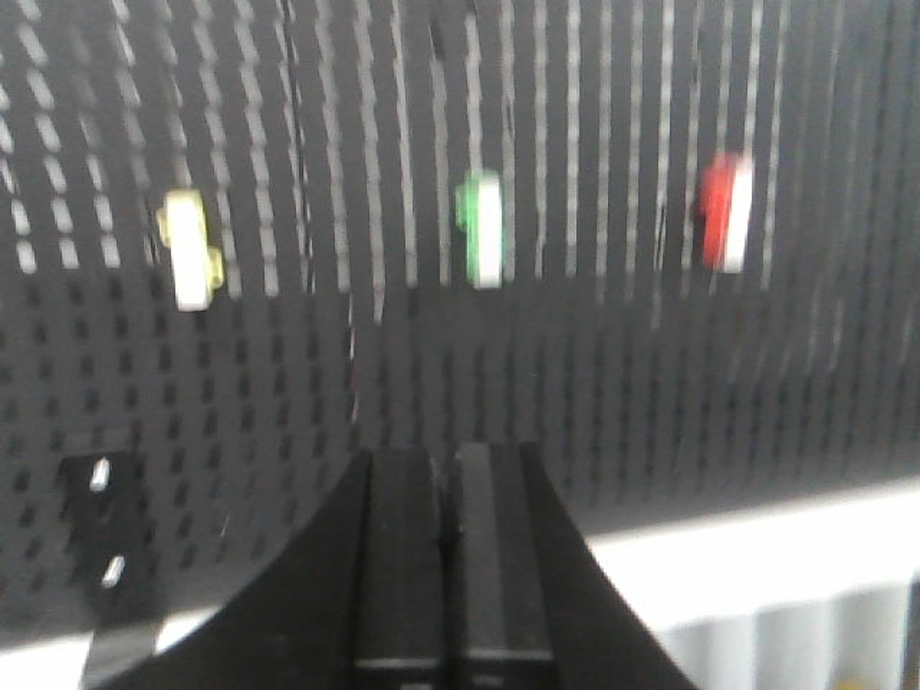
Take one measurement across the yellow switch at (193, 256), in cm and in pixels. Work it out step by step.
Actual size ≈ 5.1 cm
Endpoints: (177, 188), (205, 308)
Size in pixels = √((205 − 177)² + (308 − 188)²) = 123 px
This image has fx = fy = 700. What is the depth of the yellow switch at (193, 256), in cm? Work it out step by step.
Distance from the camera = focal length × actual size / size in pixels = 700 × 5.1 / 123 = 29.0 cm
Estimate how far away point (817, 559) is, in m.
0.40
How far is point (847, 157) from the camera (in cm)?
36.9
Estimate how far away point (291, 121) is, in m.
0.30
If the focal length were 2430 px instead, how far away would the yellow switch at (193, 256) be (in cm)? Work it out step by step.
Distance from the camera = focal length × actual size / size in pixels = 2430 × 5.1 / 123 = 100.8 cm
